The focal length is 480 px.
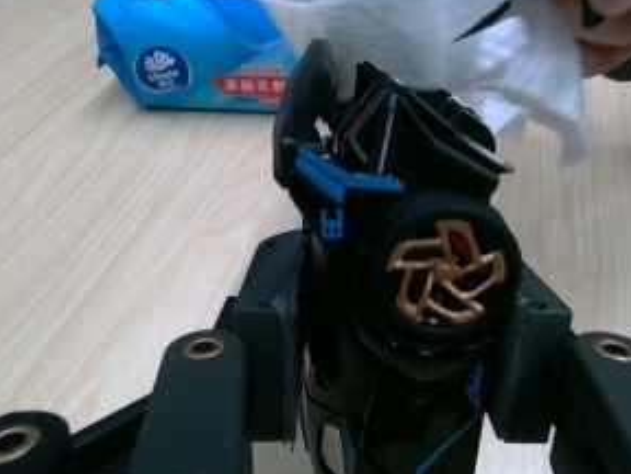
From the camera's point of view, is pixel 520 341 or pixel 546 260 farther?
pixel 546 260

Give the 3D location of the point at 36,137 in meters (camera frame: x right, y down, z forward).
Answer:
(-0.179, -0.064, 0.312)

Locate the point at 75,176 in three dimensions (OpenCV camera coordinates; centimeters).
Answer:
(-14.0, -3.5, 28.4)

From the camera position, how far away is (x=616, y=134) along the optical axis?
0.957 feet

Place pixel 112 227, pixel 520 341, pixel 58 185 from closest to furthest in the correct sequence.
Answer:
pixel 520 341
pixel 112 227
pixel 58 185

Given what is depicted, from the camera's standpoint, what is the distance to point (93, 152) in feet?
0.982

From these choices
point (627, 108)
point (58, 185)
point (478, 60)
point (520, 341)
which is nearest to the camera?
point (520, 341)

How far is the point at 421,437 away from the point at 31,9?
51.3 cm

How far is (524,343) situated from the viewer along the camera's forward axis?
72 millimetres

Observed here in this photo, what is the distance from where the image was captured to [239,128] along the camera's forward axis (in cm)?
31.0

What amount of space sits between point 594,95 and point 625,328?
192 mm

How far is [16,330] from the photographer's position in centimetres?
21.6

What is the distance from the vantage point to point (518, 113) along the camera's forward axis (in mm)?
133

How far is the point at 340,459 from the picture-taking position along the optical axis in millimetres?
95

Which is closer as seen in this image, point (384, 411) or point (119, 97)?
point (384, 411)

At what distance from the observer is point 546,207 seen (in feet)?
0.830

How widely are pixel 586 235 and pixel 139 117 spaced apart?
28.2 cm

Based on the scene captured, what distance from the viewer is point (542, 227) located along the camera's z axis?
24.4 centimetres

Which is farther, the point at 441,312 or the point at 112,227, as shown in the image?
the point at 112,227

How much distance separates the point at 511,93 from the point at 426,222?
2.97 inches

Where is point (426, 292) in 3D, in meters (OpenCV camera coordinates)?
(0.018, 0.009, 0.074)

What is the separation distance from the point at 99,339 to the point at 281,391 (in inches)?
6.36

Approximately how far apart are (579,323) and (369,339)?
168 millimetres
